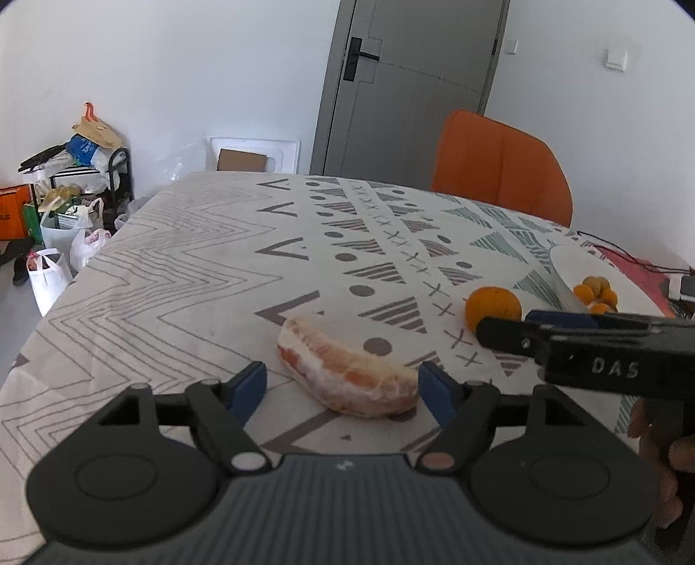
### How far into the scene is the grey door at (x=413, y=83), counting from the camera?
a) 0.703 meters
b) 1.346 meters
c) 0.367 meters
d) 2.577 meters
b

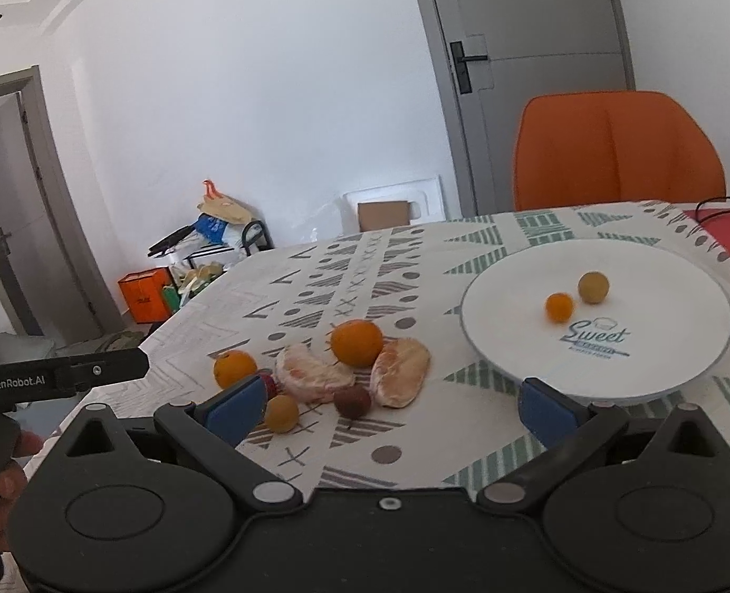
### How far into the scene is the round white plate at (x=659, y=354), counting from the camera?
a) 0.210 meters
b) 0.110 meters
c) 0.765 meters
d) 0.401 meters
a

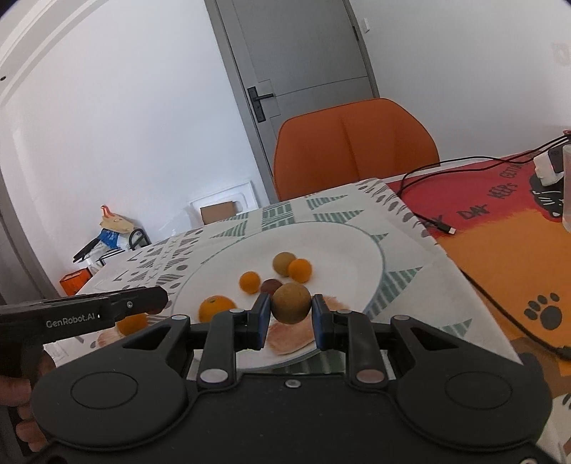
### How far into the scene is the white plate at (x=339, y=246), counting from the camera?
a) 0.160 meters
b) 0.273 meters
b

